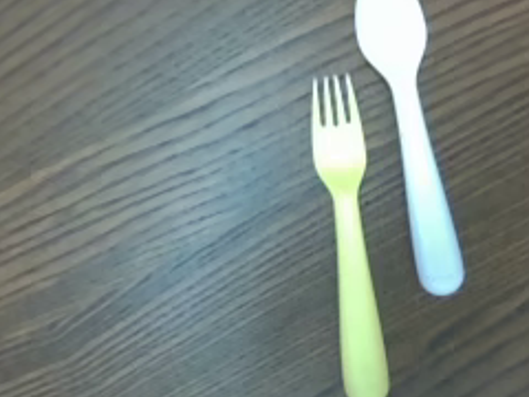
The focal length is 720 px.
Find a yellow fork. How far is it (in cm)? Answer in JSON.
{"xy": [338, 135], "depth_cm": 35.1}
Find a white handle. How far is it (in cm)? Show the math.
Pixel: (430, 219)
Endpoints: (408, 89), (445, 293)
Size in the image = √((445 - 408)² + (293 - 89)²) = 207 px
Physical size ≈ 10.0 cm
Distance = focal length × physical size / size in the image = 720 × 10.0 / 207 = 34.8 cm
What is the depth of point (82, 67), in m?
0.369
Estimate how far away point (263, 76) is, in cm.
36.0
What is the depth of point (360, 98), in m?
0.355
